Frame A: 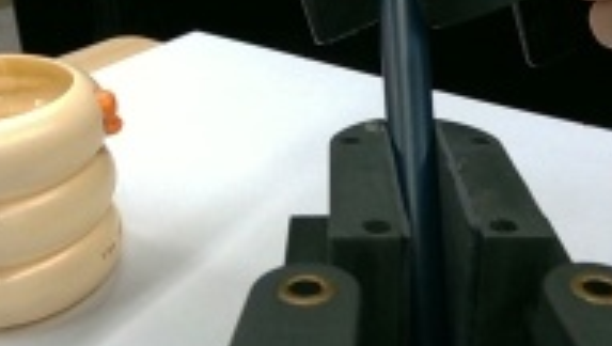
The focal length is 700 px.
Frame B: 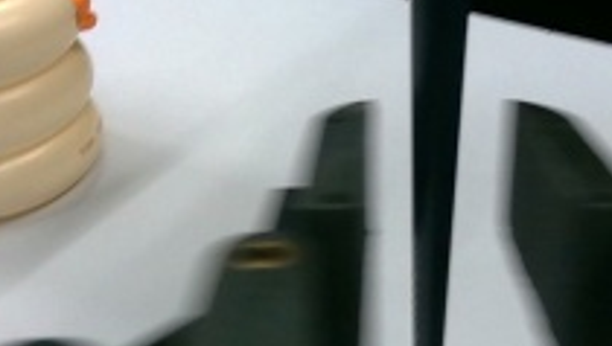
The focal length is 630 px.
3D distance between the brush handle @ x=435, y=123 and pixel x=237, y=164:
26.2 cm
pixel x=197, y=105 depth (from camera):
39.1 cm
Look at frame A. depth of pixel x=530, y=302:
7.7 cm
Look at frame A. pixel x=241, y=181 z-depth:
43.9 cm
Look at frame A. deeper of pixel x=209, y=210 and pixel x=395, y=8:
pixel x=209, y=210
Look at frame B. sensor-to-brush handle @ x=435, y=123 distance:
8.8 cm
